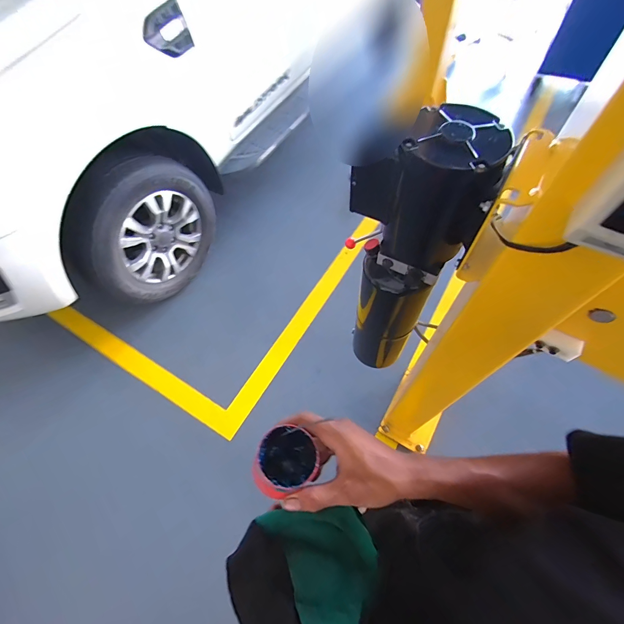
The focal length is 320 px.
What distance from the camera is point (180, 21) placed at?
51.70 inches

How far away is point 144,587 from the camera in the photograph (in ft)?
4.813

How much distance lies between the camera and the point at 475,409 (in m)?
1.388

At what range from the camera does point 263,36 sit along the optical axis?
5.671 feet

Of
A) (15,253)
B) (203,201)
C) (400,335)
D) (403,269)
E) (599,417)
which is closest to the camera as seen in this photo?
(403,269)

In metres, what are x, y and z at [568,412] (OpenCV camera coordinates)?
(0.956, 0.375, 1.182)

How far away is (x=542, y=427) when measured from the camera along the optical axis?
4.093 ft

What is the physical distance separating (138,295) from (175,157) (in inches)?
29.45

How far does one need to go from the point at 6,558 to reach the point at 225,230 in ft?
6.047

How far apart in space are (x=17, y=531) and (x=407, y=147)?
7.162 feet

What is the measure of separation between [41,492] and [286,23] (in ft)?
9.122

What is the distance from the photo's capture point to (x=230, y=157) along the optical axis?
1.866m

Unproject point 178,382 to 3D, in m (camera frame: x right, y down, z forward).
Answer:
(-0.678, 0.361, 1.639)

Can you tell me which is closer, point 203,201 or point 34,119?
point 34,119

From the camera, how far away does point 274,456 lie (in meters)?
0.363

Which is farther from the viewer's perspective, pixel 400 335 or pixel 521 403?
pixel 521 403

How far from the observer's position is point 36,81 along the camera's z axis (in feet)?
4.121

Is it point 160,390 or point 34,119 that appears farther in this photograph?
point 160,390

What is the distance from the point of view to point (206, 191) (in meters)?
1.826

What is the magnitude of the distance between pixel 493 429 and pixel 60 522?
6.848ft

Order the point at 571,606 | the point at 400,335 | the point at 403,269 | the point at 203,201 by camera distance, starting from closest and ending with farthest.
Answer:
the point at 571,606 → the point at 403,269 → the point at 400,335 → the point at 203,201

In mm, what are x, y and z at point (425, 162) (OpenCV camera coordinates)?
(159, -210, 455)

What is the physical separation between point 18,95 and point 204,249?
93.2 cm
